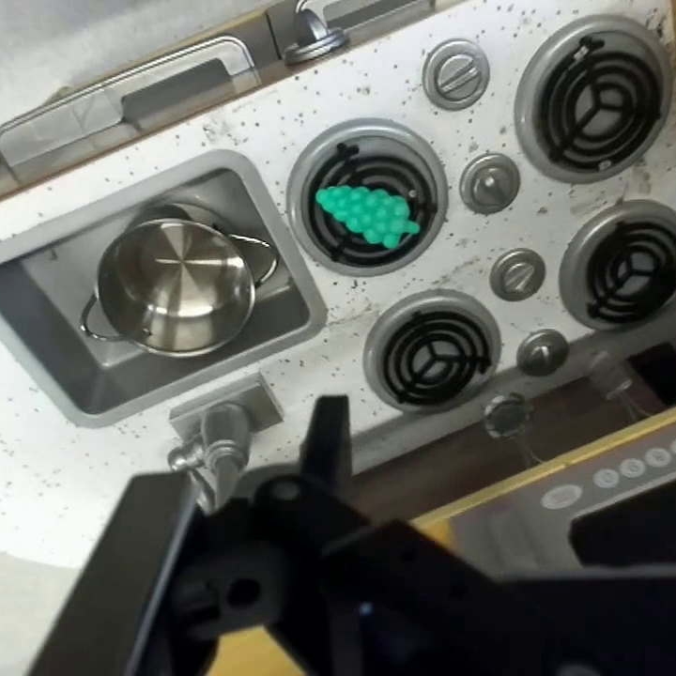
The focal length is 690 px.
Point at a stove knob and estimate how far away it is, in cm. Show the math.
Location: (454, 67)
Edges: (422, 75), (489, 75)
Apparent span = 489 − 422 = 67 px
Real span ≈ 5.2 cm
Distance from the camera = focal length × real span ÷ apparent span = 690 × 5.2 ÷ 67 = 53.6 cm
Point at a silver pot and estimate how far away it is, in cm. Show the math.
Location: (176, 292)
Edges: (98, 266), (251, 311)
Apparent span = √((251 − 98)² + (311 − 266)²) = 159 px
Real span ≈ 13.0 cm
Distance from the camera = focal length × real span ÷ apparent span = 690 × 13.0 ÷ 159 = 56.4 cm
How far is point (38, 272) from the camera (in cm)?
61.3
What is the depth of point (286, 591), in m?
0.116
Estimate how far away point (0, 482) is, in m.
0.639
